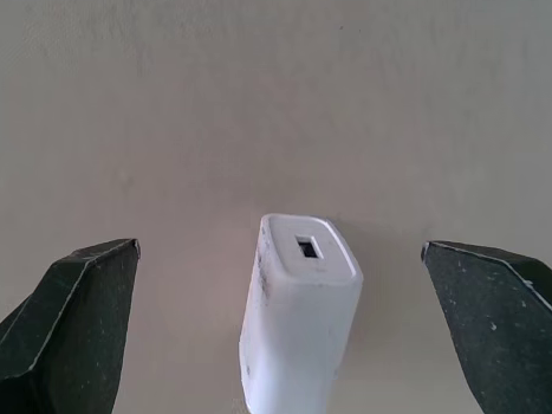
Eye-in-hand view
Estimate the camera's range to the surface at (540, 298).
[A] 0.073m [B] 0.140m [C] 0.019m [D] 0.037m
[A]
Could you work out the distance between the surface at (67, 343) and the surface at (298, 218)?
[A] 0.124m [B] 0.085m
[B]
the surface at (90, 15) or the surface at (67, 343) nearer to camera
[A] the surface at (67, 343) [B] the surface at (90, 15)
[A]
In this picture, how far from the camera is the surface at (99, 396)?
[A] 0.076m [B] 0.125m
[A]
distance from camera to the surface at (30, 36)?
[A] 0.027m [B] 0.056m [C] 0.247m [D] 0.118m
[D]
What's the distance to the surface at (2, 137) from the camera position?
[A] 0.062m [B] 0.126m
[B]
